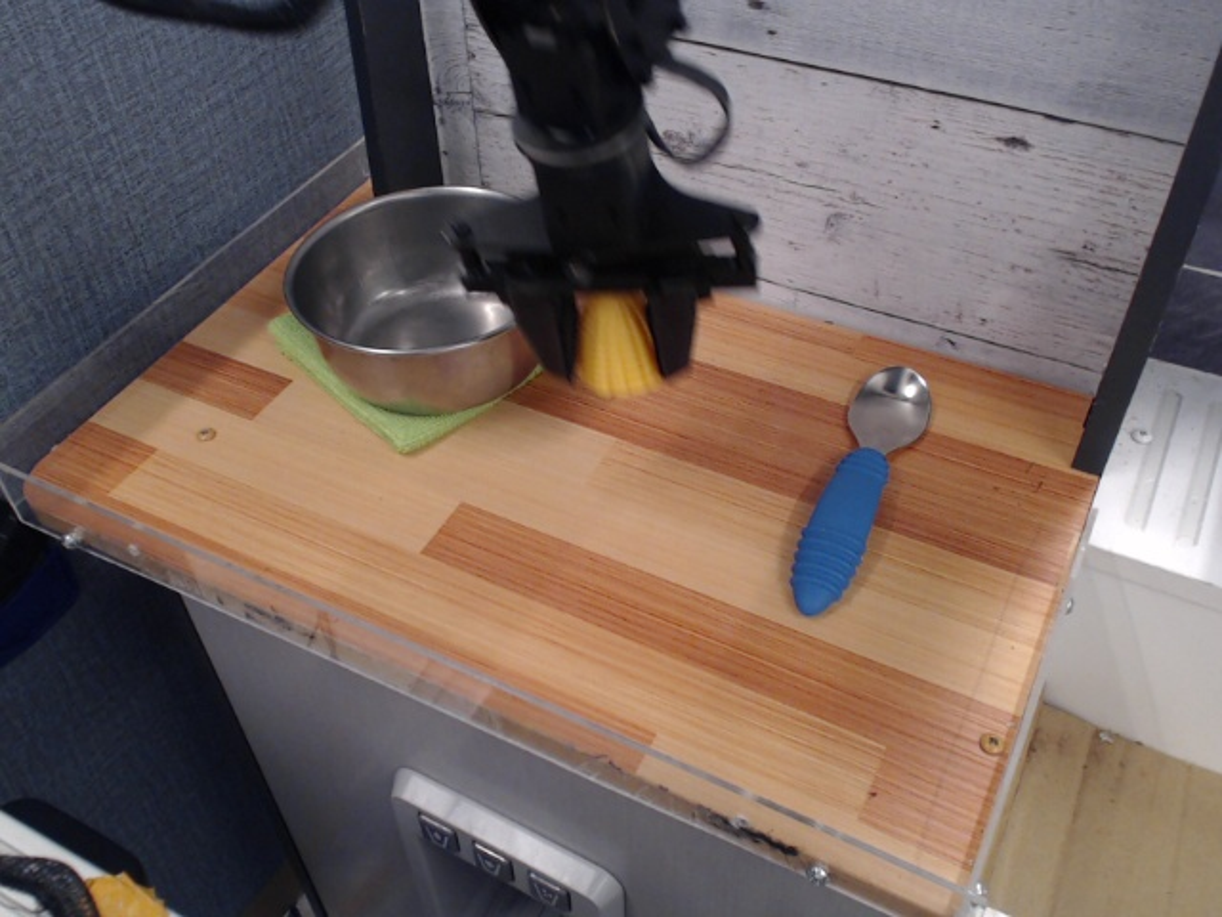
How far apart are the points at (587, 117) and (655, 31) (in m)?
0.03
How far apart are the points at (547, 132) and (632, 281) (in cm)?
7.0
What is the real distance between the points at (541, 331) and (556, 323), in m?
0.006
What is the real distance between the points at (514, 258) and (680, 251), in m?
0.06
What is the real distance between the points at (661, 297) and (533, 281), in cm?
4.3
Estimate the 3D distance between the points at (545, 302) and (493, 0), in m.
0.10
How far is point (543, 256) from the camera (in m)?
0.40
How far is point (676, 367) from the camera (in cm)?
41.2
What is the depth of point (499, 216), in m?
0.38
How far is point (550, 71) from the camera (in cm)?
31.6
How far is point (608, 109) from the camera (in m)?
0.32
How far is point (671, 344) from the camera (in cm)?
40.0
